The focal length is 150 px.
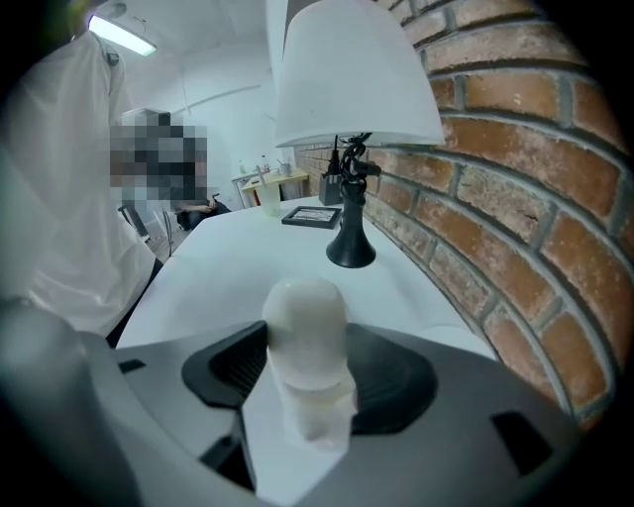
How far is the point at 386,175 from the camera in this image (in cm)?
28.4

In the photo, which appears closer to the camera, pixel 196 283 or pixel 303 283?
pixel 303 283

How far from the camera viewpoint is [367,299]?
0.21 meters

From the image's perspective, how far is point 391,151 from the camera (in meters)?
0.25

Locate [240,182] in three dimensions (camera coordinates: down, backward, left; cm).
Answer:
(-92.4, -176.6, 94.7)

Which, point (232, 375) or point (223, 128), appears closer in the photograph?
point (232, 375)

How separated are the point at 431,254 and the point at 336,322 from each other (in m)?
0.22

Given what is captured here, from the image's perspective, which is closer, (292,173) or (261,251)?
(261,251)

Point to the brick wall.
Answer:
(515, 199)

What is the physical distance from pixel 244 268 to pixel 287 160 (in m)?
2.32

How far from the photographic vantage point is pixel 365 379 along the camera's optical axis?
68 millimetres

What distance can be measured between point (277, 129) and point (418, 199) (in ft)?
0.78

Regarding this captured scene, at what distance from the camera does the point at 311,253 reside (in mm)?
303

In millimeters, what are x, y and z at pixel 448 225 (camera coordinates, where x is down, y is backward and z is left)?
(-39, -168, -194)

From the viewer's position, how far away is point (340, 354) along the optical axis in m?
0.09

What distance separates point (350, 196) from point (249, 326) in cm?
21.3

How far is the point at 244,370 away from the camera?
6.2 cm

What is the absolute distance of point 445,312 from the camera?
16.6 cm
